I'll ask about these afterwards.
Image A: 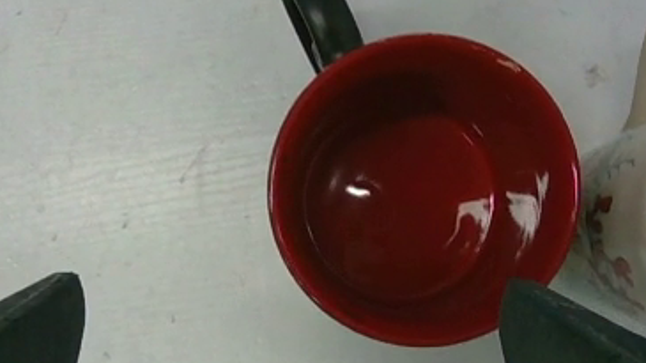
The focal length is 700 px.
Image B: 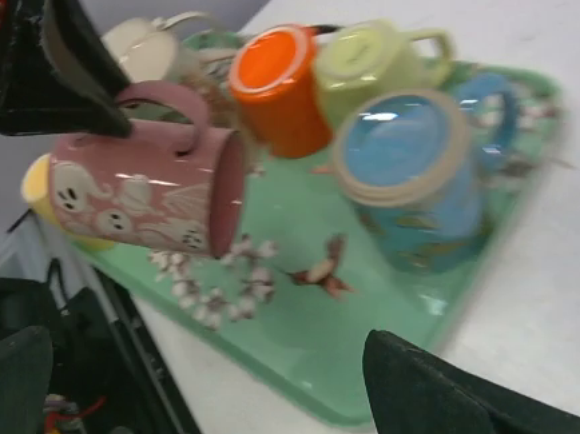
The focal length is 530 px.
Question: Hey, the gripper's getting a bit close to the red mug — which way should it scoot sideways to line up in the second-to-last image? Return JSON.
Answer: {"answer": "right"}

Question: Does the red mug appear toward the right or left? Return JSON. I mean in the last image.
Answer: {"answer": "left"}

